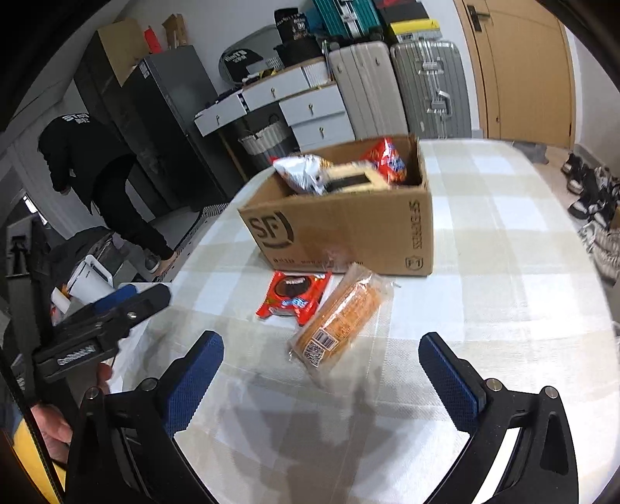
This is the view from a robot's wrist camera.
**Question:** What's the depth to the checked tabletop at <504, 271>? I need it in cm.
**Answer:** 22.2 centimetres

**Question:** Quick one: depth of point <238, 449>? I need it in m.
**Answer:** 0.192 metres

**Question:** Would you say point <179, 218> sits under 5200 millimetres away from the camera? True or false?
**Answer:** True

